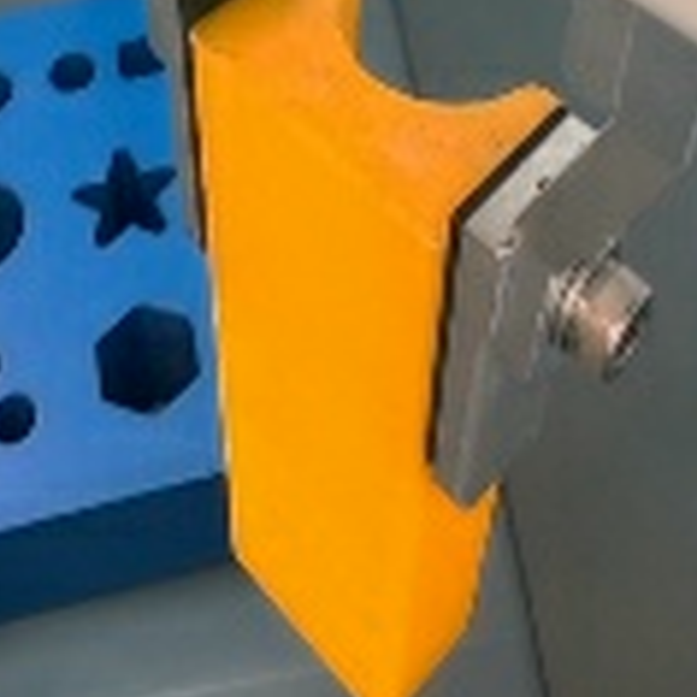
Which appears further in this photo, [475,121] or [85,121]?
[85,121]

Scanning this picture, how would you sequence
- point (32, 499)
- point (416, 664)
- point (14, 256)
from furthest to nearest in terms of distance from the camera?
point (14, 256) > point (32, 499) > point (416, 664)

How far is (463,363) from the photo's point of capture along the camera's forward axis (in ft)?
0.388

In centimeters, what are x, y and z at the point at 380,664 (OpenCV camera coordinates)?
(0.6, 4.5, 17.1)

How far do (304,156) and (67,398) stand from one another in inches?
9.97

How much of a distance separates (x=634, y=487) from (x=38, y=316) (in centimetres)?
23.9

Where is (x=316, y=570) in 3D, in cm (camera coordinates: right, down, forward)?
(-0.6, 3.1, 17.2)

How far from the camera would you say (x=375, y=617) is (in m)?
0.165

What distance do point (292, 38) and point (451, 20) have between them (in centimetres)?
38.7

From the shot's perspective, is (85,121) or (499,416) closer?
(499,416)

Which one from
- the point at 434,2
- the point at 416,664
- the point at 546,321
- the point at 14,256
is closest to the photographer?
the point at 546,321

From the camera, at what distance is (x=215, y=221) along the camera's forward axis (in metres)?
0.146

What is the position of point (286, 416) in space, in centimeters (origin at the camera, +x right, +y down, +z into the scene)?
(-1.1, 0.9, 15.5)

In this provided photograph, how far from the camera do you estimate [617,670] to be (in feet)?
1.064

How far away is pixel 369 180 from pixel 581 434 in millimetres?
266

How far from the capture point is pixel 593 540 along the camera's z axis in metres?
0.347

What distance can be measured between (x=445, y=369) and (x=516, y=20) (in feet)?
1.199

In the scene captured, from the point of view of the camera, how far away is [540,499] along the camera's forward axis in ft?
1.220

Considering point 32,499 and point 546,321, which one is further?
point 32,499

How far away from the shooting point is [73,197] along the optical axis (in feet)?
1.337

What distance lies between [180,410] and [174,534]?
37 mm

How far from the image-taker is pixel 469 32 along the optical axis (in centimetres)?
48.9

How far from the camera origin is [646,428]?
1.128ft
